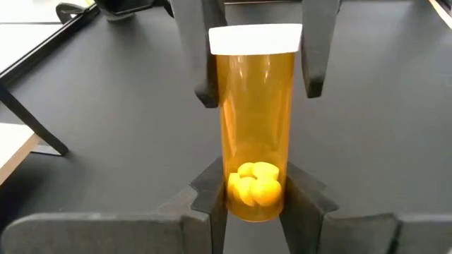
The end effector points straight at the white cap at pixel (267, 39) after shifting 0.0 cm to the right and 5.7 cm up.
